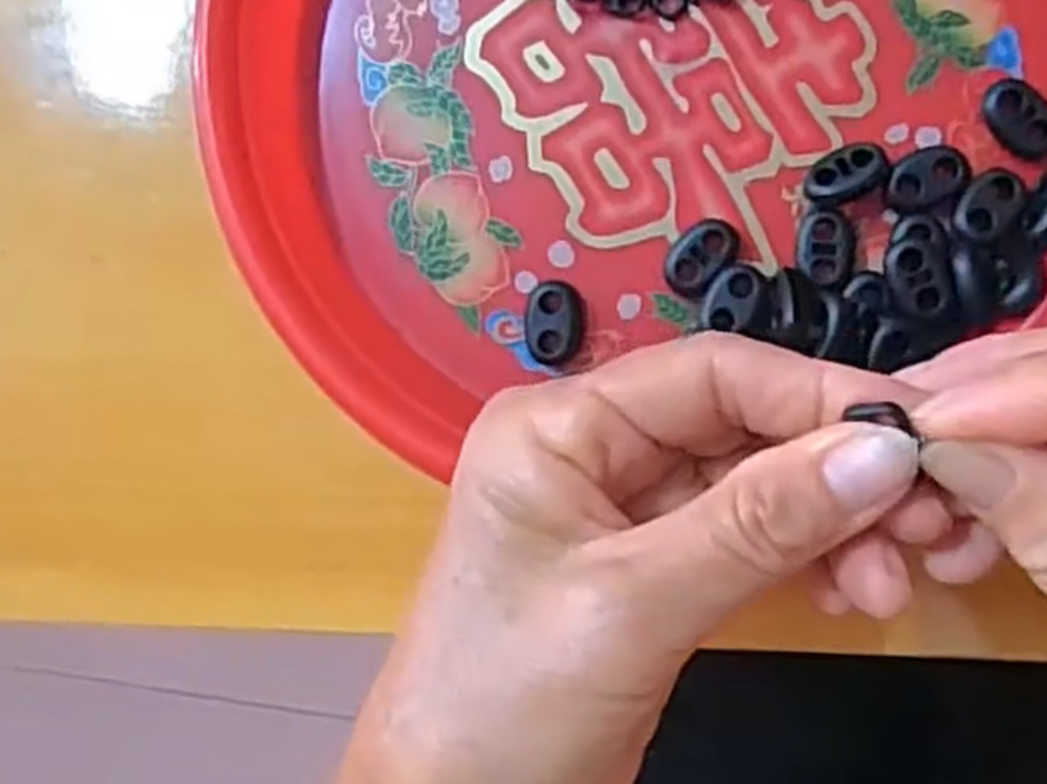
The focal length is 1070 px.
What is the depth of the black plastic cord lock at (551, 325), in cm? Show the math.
Opposite edges: (555, 280), (555, 370)
Actual size ≈ 2.4 cm
Apparent size = 370 - 280 = 90 px
Distance = focal length · actual size / apparent size = 1070 · 2.4 / 90 = 28.5 cm
